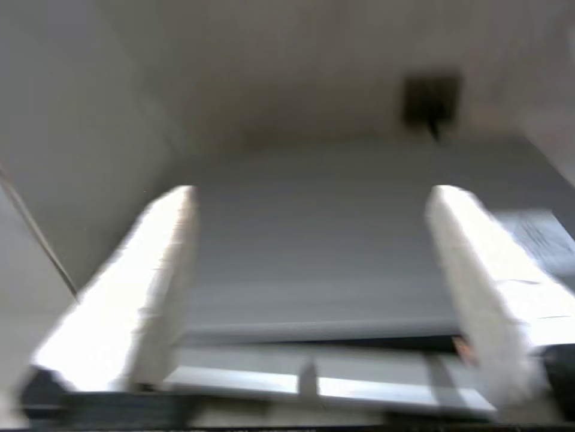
> Tell me how far into the scene the spot at (386,87) sits, measured from the camera.
approximately 655mm
> From the camera, how far is the spot at (330,162)?
approximately 545mm
> What is the distance between the camera and the spot at (291,139)?
approximately 732mm
> In this picture, how far from the camera is the spot at (218,366)?
approximately 284mm
> depth from camera for the spot at (553,49)
approximately 586mm
